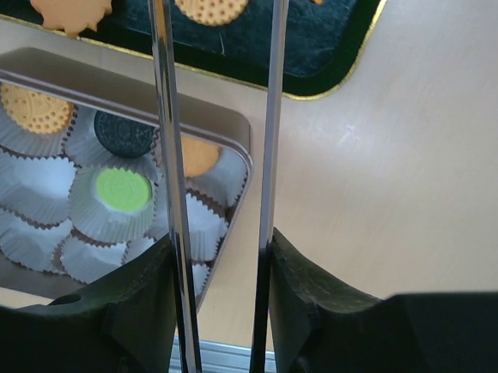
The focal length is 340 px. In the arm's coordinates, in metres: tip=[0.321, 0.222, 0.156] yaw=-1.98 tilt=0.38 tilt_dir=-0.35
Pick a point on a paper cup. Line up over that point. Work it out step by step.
Paper cup: at (27, 244)
Where the gripper would land: (232, 138)
Gap right in the picture ≈ -0.188 m
Gap up in the picture ≈ -0.096 m
Picture right, in the arm's axes = (cos(yaw), sin(yaw)) = (cos(-1.98), sin(-1.98)) = (-0.398, -0.917)
Picture up, in the arm's axes = (-sin(yaw), cos(yaw)) = (0.917, -0.398)
Move = gap right × picture right + gap up × picture up = -0.188 × (-0.398, -0.917) + (-0.096) × (0.917, -0.398) = (-0.013, 0.211) m
Goal = tip + move = (0.321, 0.222) + (-0.013, 0.211) = (0.308, 0.433) m
Length of the move = √((-0.013)² + 0.211²) = 0.211 m
Lined up already (within 0.02 m)? 0.211 ≥ 0.02, so no
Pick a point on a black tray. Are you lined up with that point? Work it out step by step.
Black tray: at (326, 33)
Where the gripper would land: (232, 138)
Gap right in the picture ≈ 0.061 m
Gap up in the picture ≈ 0.073 m
Picture right, in the arm's axes = (cos(yaw), sin(yaw)) = (cos(-1.98), sin(-1.98)) = (-0.398, -0.917)
Picture up, in the arm's axes = (-sin(yaw), cos(yaw)) = (0.917, -0.398)
Move = gap right × picture right + gap up × picture up = 0.061 × (-0.398, -0.917) + 0.073 × (0.917, -0.398) = (0.043, -0.085) m
Goal = tip + move = (0.321, 0.222) + (0.043, -0.085) = (0.364, 0.137) m
Length of the move = √(0.043² + (-0.085)²) = 0.095 m
Lined up (within 0.02 m)? 0.095 ≥ 0.02, so no
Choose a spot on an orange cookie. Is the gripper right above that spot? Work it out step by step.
Orange cookie: at (73, 8)
Where the gripper would land: (232, 138)
Gap right in the picture ≈ -0.088 m
Gap up in the picture ≈ 0.090 m
Picture right, in the arm's axes = (cos(yaw), sin(yaw)) = (cos(-1.98), sin(-1.98)) = (-0.398, -0.917)
Picture up, in the arm's axes = (-sin(yaw), cos(yaw)) = (0.917, -0.398)
Move = gap right × picture right + gap up × picture up = -0.088 × (-0.398, -0.917) + 0.090 × (0.917, -0.398) = (0.118, 0.045) m
Goal = tip + move = (0.321, 0.222) + (0.118, 0.045) = (0.439, 0.267) m
Length of the move = √(0.118² + 0.045²) = 0.126 m
Lined up (within 0.02 m)? 0.126 ≥ 0.02, so no
